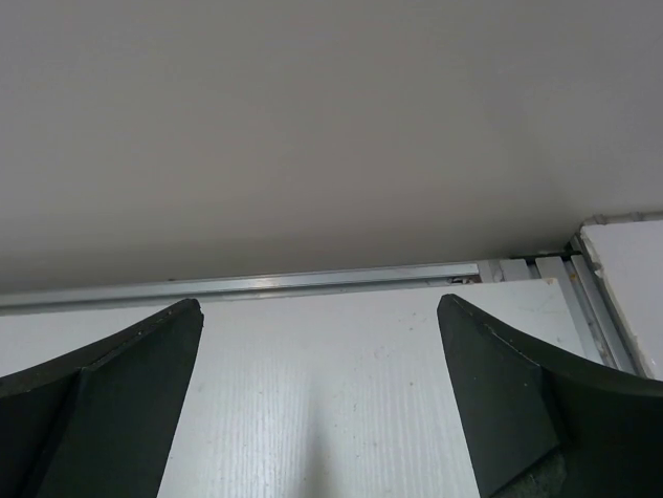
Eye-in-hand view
Does the spot at pixel <89, 93> or the spot at pixel <524, 135> sit farther from the camera?
=> The spot at pixel <524, 135>.
Looking at this photo, what's the depth of the spot at pixel <339, 219>?
=> Approx. 324 millimeters.
The spot at pixel <67, 436> vs the spot at pixel <234, 243>, which is nearer the lens?
=> The spot at pixel <67, 436>.
What's the z-distance of the spot at pixel <42, 135> from the camera?
=> Approx. 245 millimeters.
